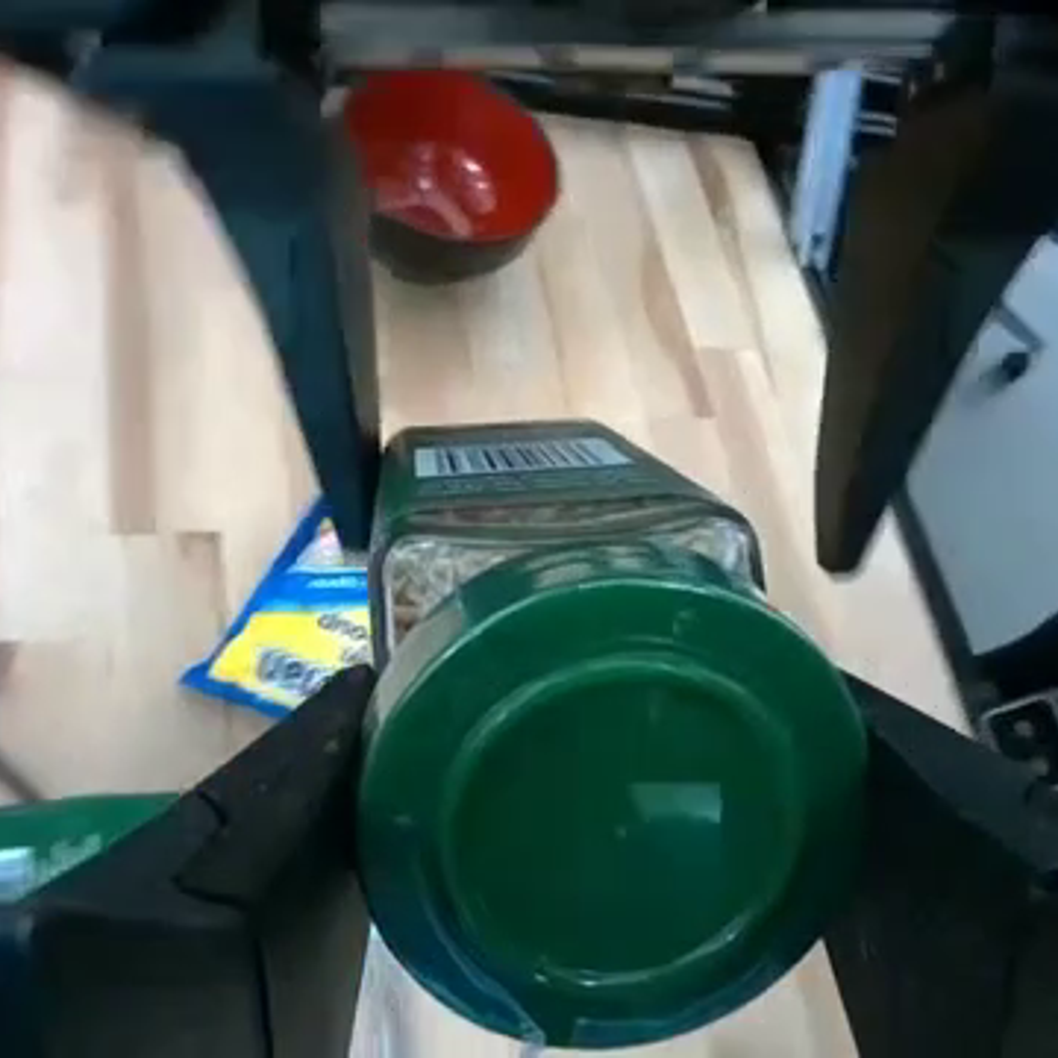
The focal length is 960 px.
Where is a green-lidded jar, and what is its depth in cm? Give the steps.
Position in the image: (612, 780)
Opposite edges: (369, 725), (862, 748)
Size in pixels = sqrt((862 - 369)^2 + (748 - 725)^2) = 494 px
Real size: about 4.3 cm
Distance = focal length * real size / size in pixels = 960 * 4.3 / 494 = 8.4 cm
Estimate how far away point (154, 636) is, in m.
0.38
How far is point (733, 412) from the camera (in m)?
0.53
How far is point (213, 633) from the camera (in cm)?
38.8
